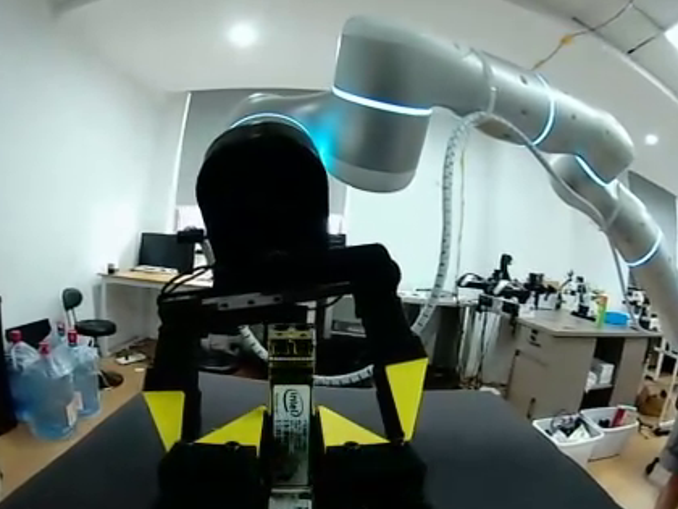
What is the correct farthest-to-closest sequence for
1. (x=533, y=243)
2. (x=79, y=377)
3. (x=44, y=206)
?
(x=533, y=243), (x=44, y=206), (x=79, y=377)

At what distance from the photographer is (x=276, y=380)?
0.356ft

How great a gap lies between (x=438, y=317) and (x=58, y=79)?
3.483 meters

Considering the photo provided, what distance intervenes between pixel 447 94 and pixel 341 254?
7.69 inches

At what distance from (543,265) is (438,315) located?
1230 mm

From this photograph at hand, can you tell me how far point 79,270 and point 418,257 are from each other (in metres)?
2.822

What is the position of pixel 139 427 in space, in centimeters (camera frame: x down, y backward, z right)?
(23.5, -36.0, -26.6)

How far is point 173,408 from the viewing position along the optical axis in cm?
12.4

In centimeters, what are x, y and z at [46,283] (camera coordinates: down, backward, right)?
(15.6, -166.2, -196.5)

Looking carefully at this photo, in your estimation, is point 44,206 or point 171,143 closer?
point 44,206

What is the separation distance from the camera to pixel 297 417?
108 millimetres

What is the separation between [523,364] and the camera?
70.21 inches

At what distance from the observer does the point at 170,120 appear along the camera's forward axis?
3.022 m

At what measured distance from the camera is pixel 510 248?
9.603 ft

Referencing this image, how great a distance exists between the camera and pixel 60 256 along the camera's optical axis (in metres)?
1.809

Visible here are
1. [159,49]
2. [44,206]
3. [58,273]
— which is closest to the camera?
[44,206]

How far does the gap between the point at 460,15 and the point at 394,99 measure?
203.7 cm

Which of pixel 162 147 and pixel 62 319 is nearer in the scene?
pixel 62 319

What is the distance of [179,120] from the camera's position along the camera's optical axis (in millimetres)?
3023

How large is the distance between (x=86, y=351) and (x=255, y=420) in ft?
6.316

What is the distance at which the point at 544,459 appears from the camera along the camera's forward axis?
36.1cm

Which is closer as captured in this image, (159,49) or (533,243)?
(159,49)

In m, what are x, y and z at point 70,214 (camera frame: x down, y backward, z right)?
(-0.343, -1.890, -1.923)
